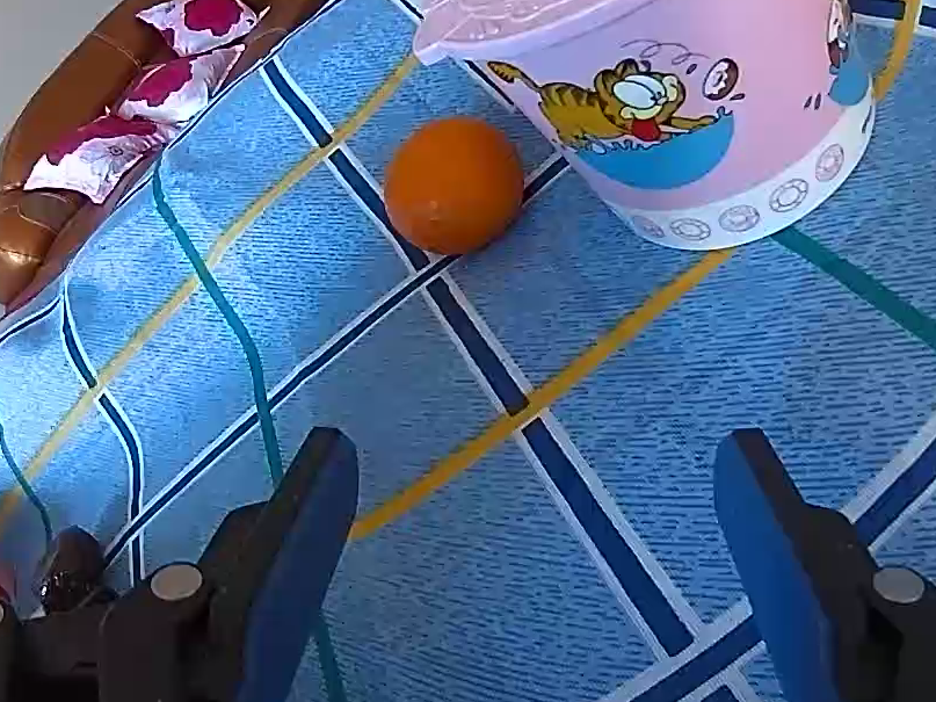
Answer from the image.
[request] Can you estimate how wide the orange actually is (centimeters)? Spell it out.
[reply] Five centimetres
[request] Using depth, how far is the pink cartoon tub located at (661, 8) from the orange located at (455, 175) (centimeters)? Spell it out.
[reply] Eleven centimetres
